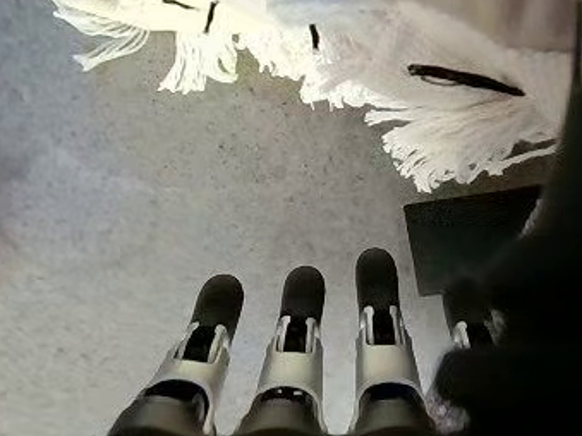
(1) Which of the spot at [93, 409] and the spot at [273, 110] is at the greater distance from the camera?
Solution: The spot at [93, 409]
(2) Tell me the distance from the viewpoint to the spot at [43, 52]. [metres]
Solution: 0.311 meters
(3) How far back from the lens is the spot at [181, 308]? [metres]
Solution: 0.366 meters
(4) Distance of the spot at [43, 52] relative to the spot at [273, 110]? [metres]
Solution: 0.138 meters
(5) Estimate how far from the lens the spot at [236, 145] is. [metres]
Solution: 0.329 meters
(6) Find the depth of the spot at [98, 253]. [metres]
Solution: 0.351 meters
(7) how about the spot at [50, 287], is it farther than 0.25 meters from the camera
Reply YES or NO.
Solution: YES
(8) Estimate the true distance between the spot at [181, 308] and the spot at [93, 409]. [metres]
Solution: 0.089 meters
